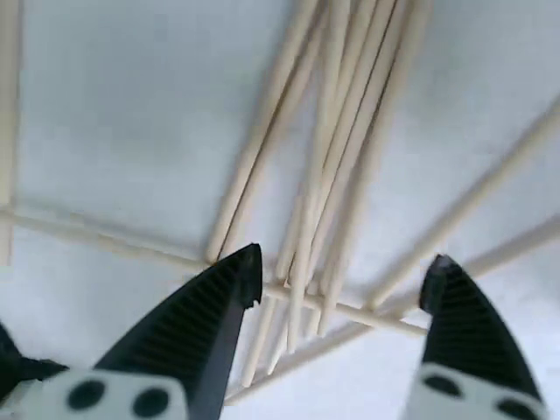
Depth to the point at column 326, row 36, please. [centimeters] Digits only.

14.1

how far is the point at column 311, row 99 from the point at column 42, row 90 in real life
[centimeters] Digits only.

9.8

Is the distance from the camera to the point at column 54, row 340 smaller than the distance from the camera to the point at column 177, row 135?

Nope.

